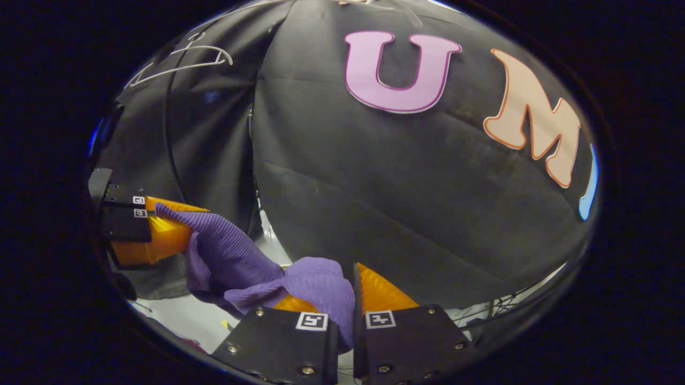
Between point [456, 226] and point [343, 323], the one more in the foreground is point [343, 323].
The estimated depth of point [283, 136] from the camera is 0.543 m.
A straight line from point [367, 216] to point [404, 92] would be 0.402 m long.
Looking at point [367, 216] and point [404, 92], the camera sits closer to point [404, 92].
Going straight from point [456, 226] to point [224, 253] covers 0.472 m.
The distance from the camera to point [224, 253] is 0.122 m.
